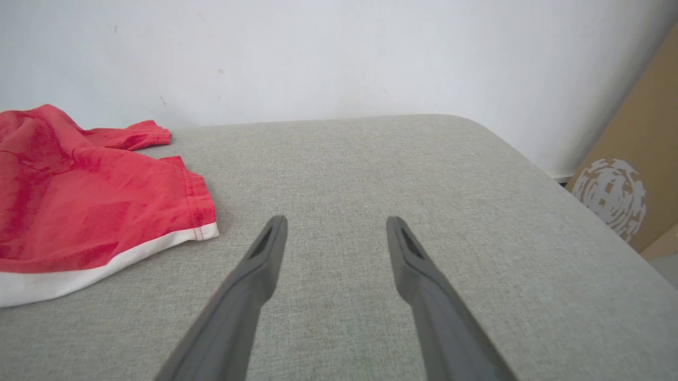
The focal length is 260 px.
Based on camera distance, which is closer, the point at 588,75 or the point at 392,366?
the point at 392,366

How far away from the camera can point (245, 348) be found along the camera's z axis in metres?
0.065

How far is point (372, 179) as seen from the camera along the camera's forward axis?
10.64 inches

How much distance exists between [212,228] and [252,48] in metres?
0.386

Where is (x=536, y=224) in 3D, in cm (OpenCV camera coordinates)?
(18.2, 3.1, 23.4)

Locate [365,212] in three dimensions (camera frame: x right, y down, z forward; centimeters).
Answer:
(2.5, 2.0, 23.2)

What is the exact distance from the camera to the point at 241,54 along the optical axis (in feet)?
1.517

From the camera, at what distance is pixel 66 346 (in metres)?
0.146

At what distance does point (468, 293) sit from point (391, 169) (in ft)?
0.480

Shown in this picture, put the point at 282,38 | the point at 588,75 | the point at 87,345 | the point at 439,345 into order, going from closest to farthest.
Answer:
the point at 439,345 → the point at 87,345 → the point at 282,38 → the point at 588,75

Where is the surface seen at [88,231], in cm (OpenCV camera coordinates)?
(-18.5, 3.1, 18.8)

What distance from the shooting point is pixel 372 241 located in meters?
0.210

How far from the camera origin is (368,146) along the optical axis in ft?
1.072

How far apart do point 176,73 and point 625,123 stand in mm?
954

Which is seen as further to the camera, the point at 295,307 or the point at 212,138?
the point at 212,138

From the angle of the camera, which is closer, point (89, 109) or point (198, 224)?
point (198, 224)

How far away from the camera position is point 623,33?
505 mm

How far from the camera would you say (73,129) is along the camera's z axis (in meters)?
0.272

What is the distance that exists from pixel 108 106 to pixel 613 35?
1.033 m

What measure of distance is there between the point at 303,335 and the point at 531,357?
0.449 feet

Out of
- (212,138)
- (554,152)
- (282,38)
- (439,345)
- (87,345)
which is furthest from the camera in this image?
(554,152)

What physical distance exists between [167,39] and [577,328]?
626mm

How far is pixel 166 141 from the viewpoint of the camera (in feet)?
1.080
